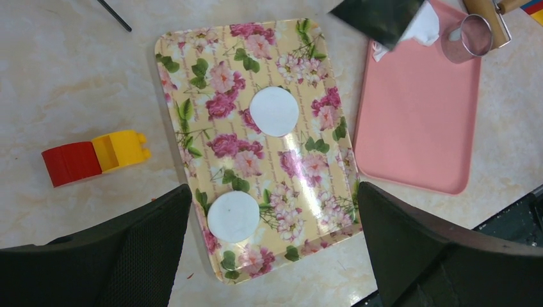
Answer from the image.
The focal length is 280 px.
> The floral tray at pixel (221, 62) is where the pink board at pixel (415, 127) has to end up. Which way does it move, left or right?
left
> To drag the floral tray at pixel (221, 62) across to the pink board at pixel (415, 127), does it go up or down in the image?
down
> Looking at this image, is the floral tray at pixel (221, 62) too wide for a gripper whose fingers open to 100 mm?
yep
